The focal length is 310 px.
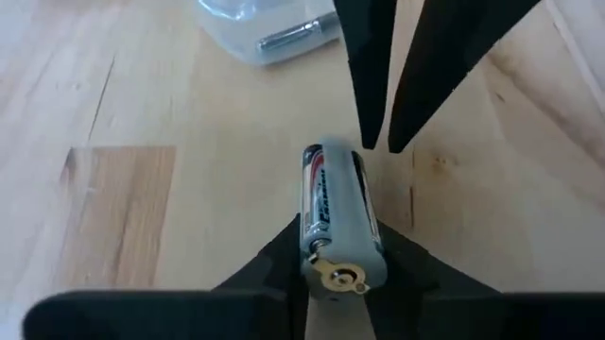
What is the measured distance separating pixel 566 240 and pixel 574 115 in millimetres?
61

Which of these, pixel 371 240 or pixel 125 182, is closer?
pixel 371 240

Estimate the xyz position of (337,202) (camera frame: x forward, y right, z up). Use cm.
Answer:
(7.8, 0.8, -0.8)

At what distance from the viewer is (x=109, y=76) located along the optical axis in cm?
14.9

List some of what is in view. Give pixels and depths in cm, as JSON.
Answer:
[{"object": "battery", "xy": [340, 216], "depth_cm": 7.4}]

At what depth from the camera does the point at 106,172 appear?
0.412 feet

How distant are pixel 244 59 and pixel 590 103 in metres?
0.163

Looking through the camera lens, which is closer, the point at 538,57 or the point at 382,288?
the point at 382,288

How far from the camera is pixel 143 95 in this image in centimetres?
14.3

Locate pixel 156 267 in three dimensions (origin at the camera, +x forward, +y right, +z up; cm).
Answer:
(10.9, -5.3, -3.4)

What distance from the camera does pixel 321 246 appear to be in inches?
2.73

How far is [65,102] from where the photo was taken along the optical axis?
0.142m

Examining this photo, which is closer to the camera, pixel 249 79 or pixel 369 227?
pixel 369 227

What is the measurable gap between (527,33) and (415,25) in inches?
2.27

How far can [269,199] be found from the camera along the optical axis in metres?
0.119

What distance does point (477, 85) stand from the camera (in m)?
0.143

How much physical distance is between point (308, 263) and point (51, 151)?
0.129 metres

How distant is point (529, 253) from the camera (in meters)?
0.109
